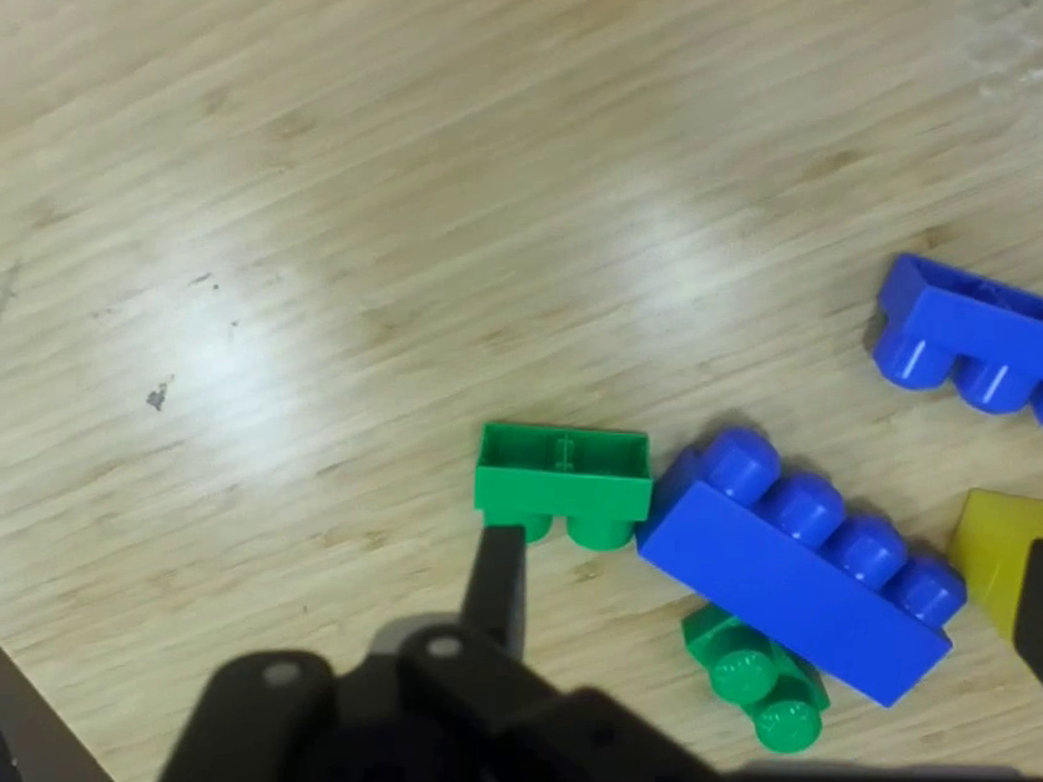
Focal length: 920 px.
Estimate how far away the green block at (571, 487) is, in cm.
31.5
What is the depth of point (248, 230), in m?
0.309
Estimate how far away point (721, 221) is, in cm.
31.4
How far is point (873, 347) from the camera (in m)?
0.336
